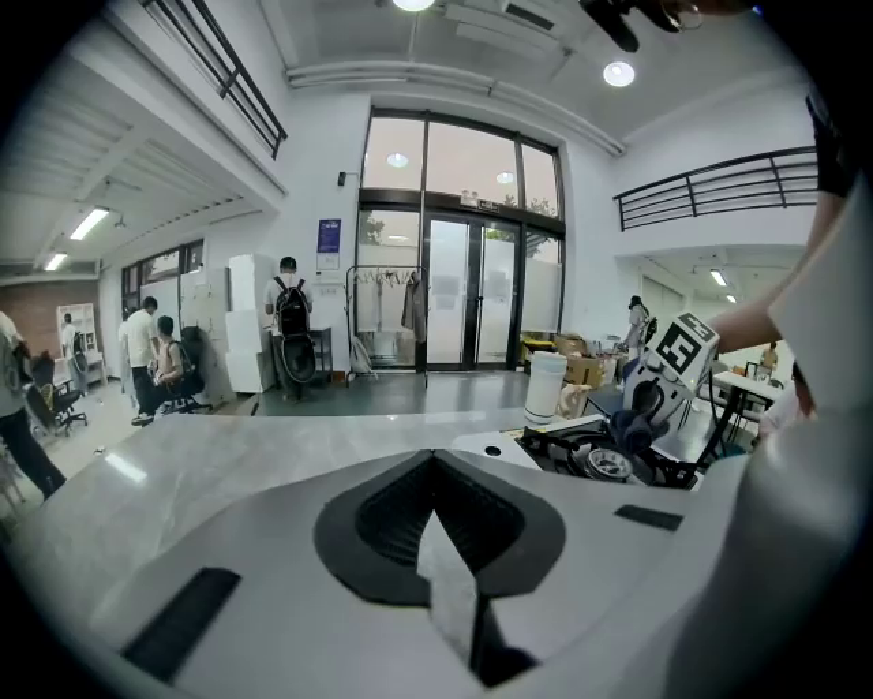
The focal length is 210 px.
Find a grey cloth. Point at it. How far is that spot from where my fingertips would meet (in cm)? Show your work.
Where the fingertips would meet: pixel (443, 445), depth ≈ 11.0 cm
Grey cloth: pixel (413, 318), depth ≈ 242.2 cm
Ahead = object depth - fingertip depth = 242.2 - 11.0 = 231.2 cm
Right of the fingertips ≈ -19.1 cm
Down from the fingertips ≈ -43.5 cm
Distance = sqrt(ahead^2 + right^2 + down^2) = sqrt(231.2^2 + (-19.1)^2 + (-43.5)^2) = 236.0 cm
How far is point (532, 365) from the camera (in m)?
0.484
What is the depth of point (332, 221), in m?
2.223
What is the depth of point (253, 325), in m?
1.892
